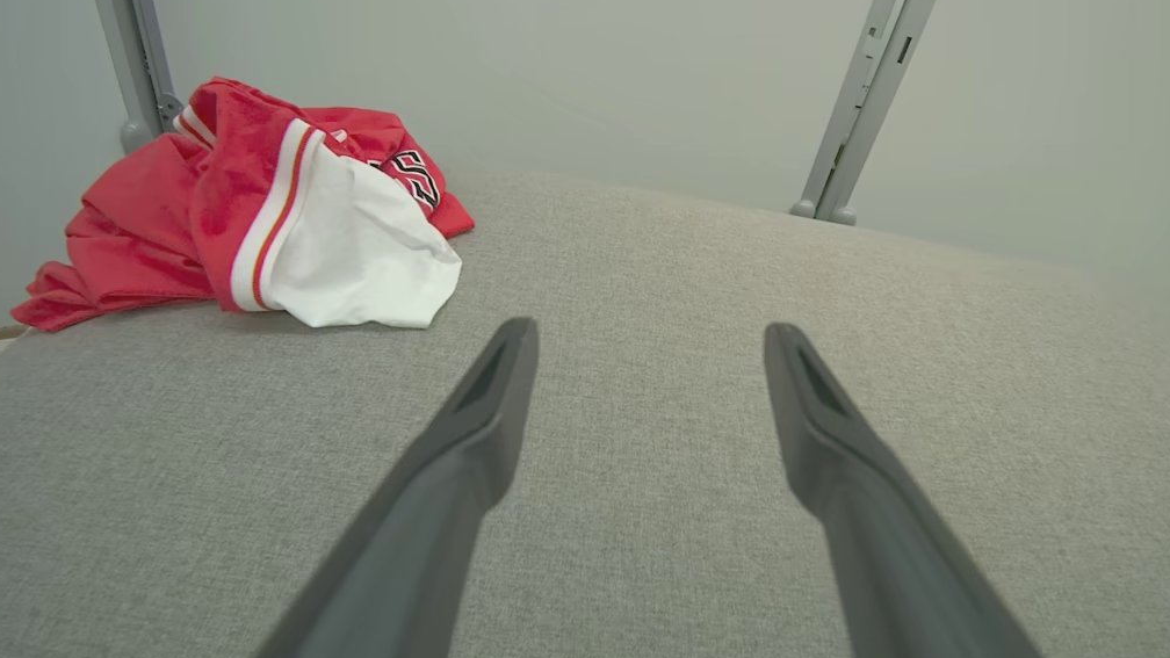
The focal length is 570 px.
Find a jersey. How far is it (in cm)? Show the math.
Position in the image: (239, 201)
Opposite edges: (242, 83), (244, 311)
Apparent size = √((244 - 242)² + (311 - 83)²) = 228 px
True size ≈ 11.9 cm
Distance = focal length × true size / apparent size = 570 × 11.9 / 228 = 29.8 cm
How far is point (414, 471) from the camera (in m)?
0.072
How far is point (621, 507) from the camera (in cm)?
24.5
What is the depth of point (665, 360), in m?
0.318
